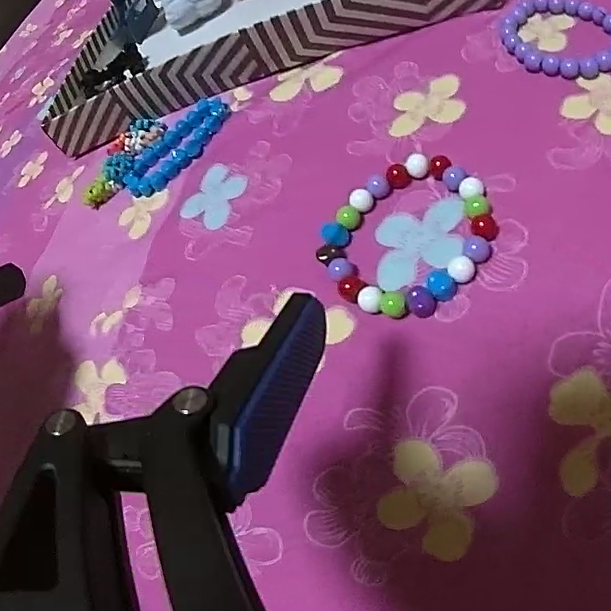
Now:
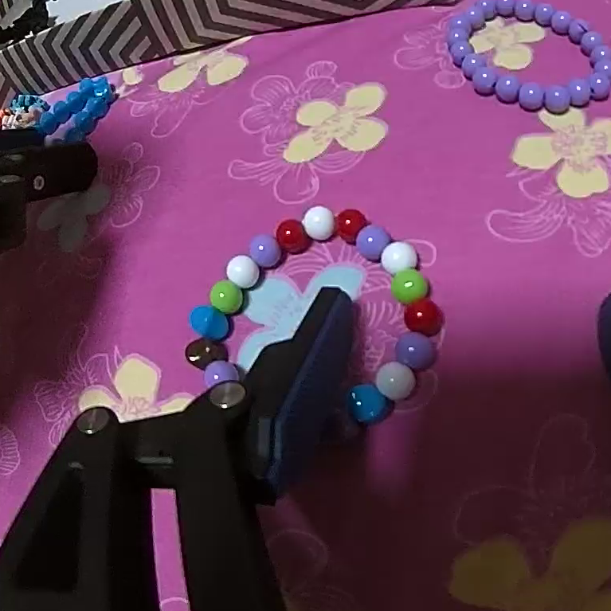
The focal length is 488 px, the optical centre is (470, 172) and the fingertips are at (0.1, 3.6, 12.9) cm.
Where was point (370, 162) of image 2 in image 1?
[456, 129]
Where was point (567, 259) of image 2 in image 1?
[608, 177]
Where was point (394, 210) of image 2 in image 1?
[478, 155]
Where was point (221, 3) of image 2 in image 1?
[315, 27]
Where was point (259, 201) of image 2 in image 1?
[376, 165]
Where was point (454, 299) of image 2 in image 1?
[529, 210]
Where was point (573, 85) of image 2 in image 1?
[600, 56]
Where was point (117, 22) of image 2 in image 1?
[227, 51]
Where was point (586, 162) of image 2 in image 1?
out of view
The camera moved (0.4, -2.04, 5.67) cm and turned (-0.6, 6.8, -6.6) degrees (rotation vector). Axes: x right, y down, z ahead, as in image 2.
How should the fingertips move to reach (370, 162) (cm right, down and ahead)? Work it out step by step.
Same point in image 1: (456, 129)
Lens distortion: small
Corrected for the turn = (456, 129) rotated by (0.6, -6.8, 6.6) degrees = (403, 119)
Disparity in y = 119 - 162 = -43 px
Pixels from centre = 119 - 172 = -53 px
Depth = (focal length · move down - pixels from centre · move ahead) / disparity = (488 · (-2.04) - (-53) · 5.67) / (-43) = (-995.52 - (-300.51)) / (-43) = -695.01 / (-43) = 16.2 cm
Right of the camera = (x - centre x) · depth / focal length = (370 - 470) · 16.2 / 488 = -3.3 cm
Down from the camera = (y - centre y) · depth / focal length = (162 - 172) · 16.2 / 488 = -0.3 cm
From the fingertips = (right, down, depth) - fingertips = (-3.3, -0.3, 16.2) - (0.1, 3.6, 12.9) = (-3.4, -3.9, 3.3) cm
Between the fingers? no
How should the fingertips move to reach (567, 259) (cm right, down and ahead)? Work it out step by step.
Same point in image 1: (608, 177)
Lens distortion: small
Corrected for the turn = (608, 177) rotated by (0.6, -6.8, 6.6) degrees = (546, 184)
Disparity in y = 184 - 259 = -75 px
Pixels from centre = 184 - 172 = 12 px
Depth = (focal length · move down - pixels from centre · move ahead) / disparity = (488 · (-2.04) - 12 · 5.67) / (-75) = (-995.52 - 68.04) / (-75) = -1063.56 / (-75) = 14.2 cm
Right of the camera = (x - centre x) · depth / focal length = (567 - 470) · 14.2 / 488 = 2.8 cm
Down from the camera = (y - centre y) · depth / focal length = (259 - 172) · 14.2 / 488 = 2.5 cm
From the fingertips = (right, down, depth) - fingertips = (2.8, 2.5, 14.2) - (0.1, 3.6, 12.9) = (2.7, -1.1, 1.3) cm
Between the fingers? maybe
